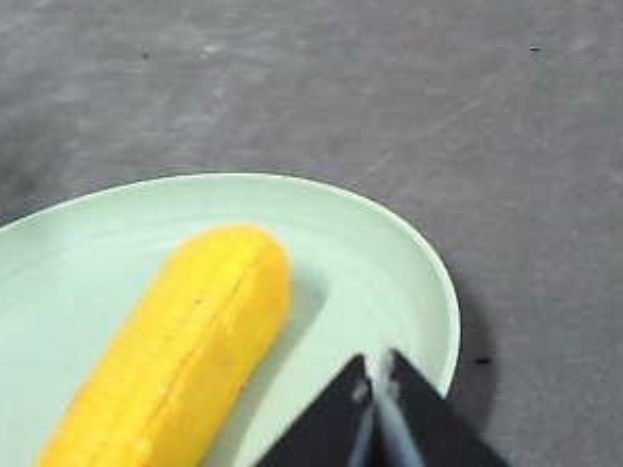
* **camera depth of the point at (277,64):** 0.527 m
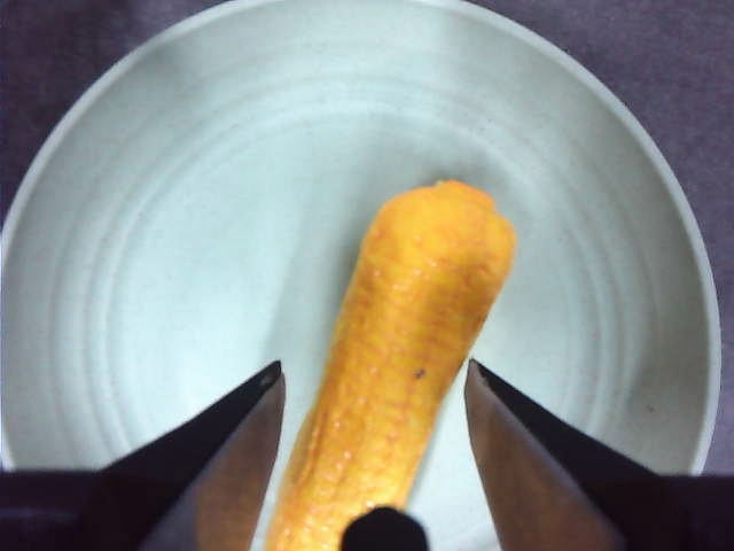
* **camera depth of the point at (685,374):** 0.144 m
